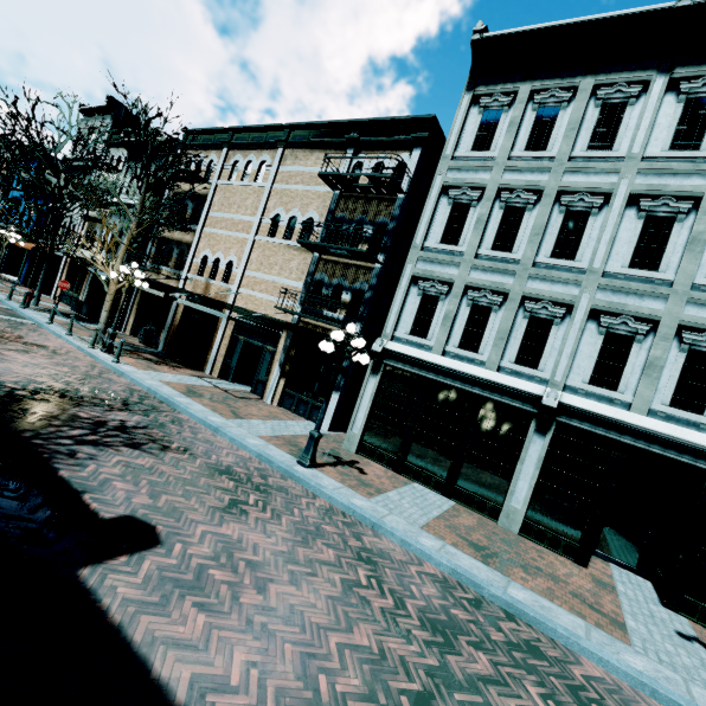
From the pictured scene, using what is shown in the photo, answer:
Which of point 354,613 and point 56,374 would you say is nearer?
point 354,613

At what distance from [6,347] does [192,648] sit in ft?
40.4

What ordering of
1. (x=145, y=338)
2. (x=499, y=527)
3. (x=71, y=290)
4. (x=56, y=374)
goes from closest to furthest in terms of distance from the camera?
(x=499, y=527) < (x=56, y=374) < (x=145, y=338) < (x=71, y=290)

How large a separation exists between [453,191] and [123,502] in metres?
11.7

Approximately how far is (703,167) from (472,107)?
6523 mm

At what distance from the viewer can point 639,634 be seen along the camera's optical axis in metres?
6.40

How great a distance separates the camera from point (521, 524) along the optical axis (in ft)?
31.2

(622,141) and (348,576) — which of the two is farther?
(622,141)

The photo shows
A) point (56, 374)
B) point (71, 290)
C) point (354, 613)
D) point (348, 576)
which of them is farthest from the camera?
point (71, 290)

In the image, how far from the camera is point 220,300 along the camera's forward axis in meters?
18.1

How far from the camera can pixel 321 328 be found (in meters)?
14.9

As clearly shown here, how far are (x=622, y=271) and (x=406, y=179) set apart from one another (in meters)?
7.79

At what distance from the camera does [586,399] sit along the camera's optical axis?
914 centimetres

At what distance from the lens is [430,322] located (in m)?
11.7

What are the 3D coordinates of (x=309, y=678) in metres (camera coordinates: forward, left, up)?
(3.67, 0.42, -3.19)

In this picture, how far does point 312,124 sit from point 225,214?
597 cm

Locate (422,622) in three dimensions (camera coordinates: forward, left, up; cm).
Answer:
(507, -94, -364)

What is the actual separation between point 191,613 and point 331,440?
29.3ft

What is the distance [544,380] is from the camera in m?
9.89

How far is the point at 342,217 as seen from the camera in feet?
49.9

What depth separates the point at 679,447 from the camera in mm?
8146

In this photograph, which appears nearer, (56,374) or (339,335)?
(339,335)

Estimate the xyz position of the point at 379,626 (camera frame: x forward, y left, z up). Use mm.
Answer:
(4724, -338, -3440)
